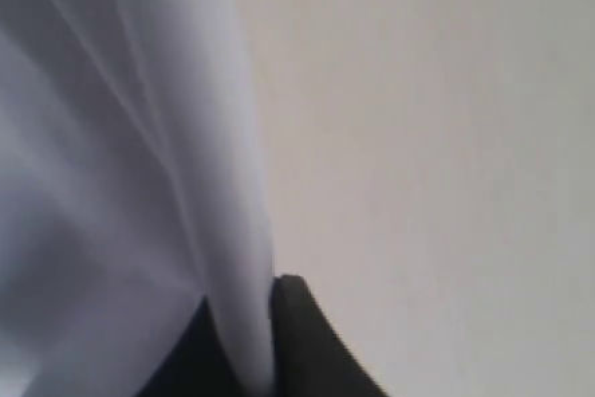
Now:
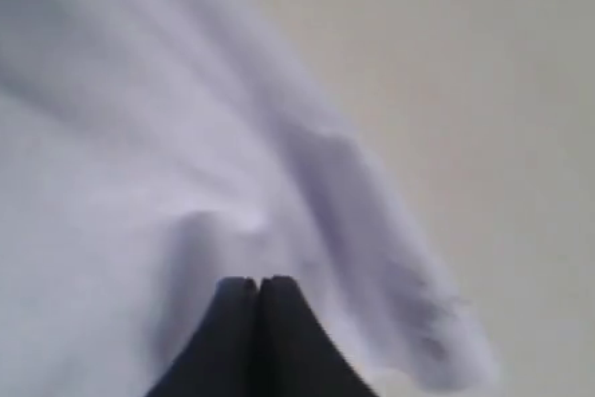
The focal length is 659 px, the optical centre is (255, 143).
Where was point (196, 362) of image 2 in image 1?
on the gripper
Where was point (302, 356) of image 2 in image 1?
on the gripper
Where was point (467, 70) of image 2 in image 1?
out of view
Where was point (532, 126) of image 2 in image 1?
out of view
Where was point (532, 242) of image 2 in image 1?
out of view
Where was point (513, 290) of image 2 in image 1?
[584, 192]
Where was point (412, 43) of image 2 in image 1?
out of view
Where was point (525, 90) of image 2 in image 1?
out of view
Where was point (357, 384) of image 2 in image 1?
on the gripper
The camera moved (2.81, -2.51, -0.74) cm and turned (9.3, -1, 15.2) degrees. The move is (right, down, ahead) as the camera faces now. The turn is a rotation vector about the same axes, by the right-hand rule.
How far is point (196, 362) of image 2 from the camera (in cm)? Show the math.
Match in image 1: it moves with the camera, so can't triangulate
Estimated depth ≈ 8.6 cm
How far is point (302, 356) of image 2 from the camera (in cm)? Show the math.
Match in image 1: it moves with the camera, so can't triangulate
Estimated depth ≈ 8.8 cm
